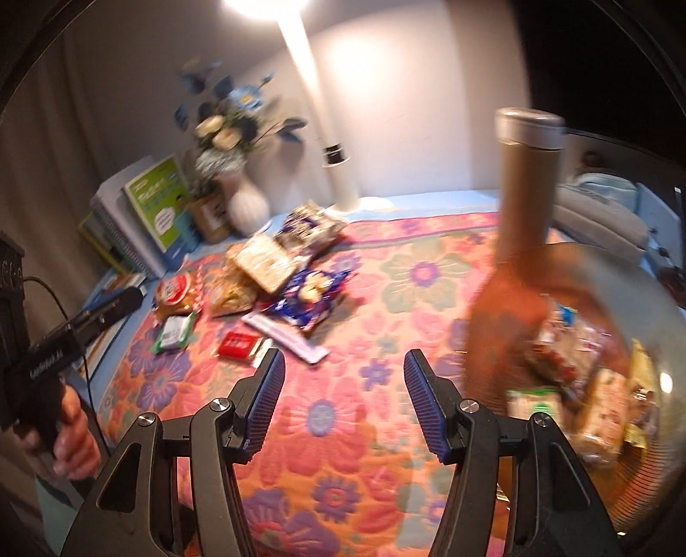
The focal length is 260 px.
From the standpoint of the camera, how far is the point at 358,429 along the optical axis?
0.681ft

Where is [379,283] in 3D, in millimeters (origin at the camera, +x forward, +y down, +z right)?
(337, -4, 50)

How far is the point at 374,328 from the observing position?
0.945 ft

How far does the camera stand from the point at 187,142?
510 millimetres

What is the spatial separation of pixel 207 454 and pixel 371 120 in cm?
53.1

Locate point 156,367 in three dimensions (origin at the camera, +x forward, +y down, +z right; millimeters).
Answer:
(324, 126, -287)

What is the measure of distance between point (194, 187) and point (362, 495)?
72.5 centimetres

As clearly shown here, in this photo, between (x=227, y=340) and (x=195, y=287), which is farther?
(x=195, y=287)

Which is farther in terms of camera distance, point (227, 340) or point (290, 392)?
point (227, 340)

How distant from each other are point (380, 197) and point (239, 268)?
336mm

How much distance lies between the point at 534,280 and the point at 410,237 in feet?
0.66

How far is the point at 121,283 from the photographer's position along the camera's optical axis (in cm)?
51.7

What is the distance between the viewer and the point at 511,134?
17.5cm

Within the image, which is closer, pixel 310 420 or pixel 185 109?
pixel 310 420

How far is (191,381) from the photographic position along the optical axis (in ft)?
0.96

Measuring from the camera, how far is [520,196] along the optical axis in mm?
205

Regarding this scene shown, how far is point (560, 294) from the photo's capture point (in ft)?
0.73

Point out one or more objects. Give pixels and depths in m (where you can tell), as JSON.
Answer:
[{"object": "glass bowl", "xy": [669, 326]}, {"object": "tall gold flask", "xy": [523, 184], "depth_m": 0.195}]
